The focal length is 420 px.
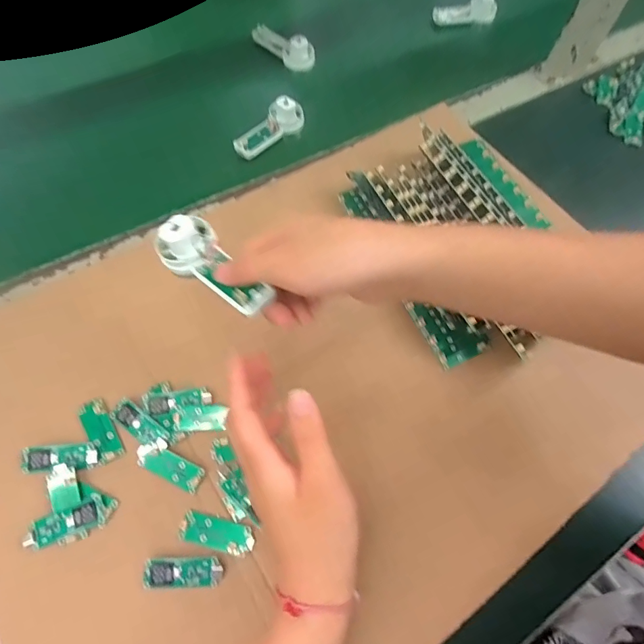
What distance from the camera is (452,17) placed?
0.601 meters

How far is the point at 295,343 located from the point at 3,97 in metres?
0.536

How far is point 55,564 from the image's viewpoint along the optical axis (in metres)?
0.306

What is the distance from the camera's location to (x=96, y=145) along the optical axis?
2.044 ft

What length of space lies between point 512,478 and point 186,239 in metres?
0.303

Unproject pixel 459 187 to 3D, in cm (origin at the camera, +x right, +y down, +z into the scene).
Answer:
(12.1, -11.9, 37.2)

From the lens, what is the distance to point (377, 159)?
0.414m

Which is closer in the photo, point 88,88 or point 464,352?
point 464,352

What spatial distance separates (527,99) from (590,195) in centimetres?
15.2

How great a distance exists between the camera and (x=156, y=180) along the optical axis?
2.207 ft

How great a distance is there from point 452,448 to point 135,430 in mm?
248

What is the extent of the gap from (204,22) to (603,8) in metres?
0.536

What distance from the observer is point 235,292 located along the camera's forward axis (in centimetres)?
26.5

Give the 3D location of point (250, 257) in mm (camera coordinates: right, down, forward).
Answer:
(-44, -40, 262)

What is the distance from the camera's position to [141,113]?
0.650 metres

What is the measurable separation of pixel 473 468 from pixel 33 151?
2.171ft

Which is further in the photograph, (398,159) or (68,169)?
(68,169)

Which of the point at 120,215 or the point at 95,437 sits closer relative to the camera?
the point at 95,437

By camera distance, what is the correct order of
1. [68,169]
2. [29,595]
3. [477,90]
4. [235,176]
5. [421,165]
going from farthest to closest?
1. [235,176]
2. [68,169]
3. [477,90]
4. [421,165]
5. [29,595]

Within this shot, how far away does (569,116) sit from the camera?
1.746 ft

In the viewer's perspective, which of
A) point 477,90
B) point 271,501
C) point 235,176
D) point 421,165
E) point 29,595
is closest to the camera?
point 271,501

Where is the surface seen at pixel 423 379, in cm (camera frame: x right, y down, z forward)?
(8.6, 4.9, 36.0)

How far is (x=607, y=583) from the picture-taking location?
38.7 centimetres
